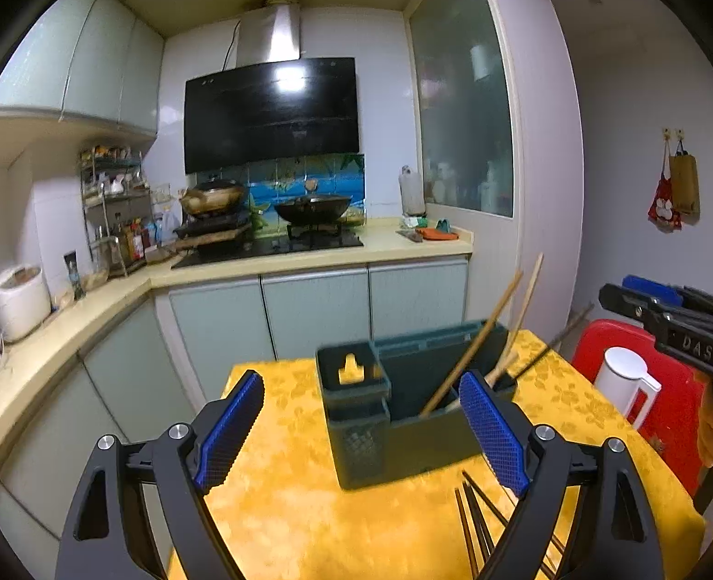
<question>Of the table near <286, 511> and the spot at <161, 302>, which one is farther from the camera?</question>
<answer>spot at <161, 302></answer>
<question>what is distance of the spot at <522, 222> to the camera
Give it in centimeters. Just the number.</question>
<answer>69.1</answer>
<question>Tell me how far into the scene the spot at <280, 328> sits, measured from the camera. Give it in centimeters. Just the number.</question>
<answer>98.0</answer>
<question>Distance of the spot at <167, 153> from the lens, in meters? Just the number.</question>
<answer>1.147</answer>
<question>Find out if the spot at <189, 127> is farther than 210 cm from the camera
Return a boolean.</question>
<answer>False</answer>
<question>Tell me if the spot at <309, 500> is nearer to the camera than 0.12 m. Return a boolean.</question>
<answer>False</answer>
